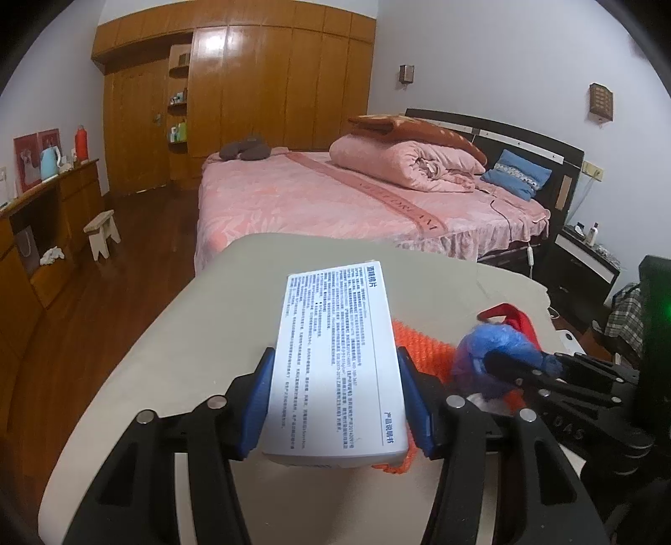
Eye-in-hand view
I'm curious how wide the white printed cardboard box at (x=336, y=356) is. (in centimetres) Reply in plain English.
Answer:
The breadth of the white printed cardboard box at (x=336, y=356) is about 5.3 cm.
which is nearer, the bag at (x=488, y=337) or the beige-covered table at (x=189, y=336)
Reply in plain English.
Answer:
Comparing how far the bag at (x=488, y=337) and the beige-covered table at (x=189, y=336) are from the camera, the nearer is the bag.
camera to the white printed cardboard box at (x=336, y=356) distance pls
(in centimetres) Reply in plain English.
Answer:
Along the camera's viewing axis, the white printed cardboard box at (x=336, y=356) is 10.5 cm out.
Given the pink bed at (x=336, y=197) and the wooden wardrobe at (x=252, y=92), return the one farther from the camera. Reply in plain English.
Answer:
When the pink bed at (x=336, y=197) and the wooden wardrobe at (x=252, y=92) are compared by camera distance, the farther is the wooden wardrobe.
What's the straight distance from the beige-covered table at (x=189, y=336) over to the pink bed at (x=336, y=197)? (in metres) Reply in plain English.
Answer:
As the crow flies, the beige-covered table at (x=189, y=336) to the pink bed at (x=336, y=197) is 0.720 m.
